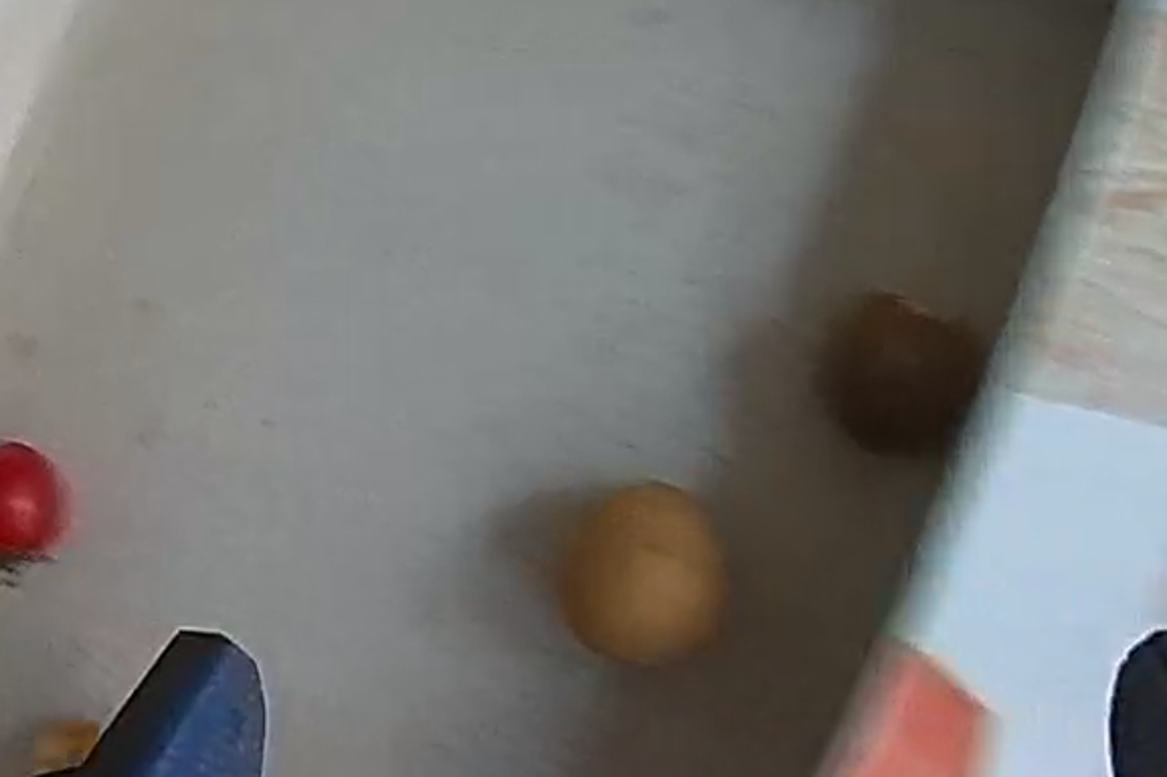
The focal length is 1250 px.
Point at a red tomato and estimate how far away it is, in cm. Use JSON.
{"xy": [11, 488], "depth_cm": 20.3}
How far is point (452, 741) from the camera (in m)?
0.191
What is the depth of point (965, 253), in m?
0.182
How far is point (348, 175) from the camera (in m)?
0.212
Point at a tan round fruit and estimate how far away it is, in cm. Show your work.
Location: (640, 579)
Edges: (642, 484), (642, 664)
Apparent size = 664 − 484 = 180 px
Real size ≈ 2.5 cm
Distance from the camera = focal length × real size / apparent size = 1250 × 2.5 / 180 = 17.4 cm
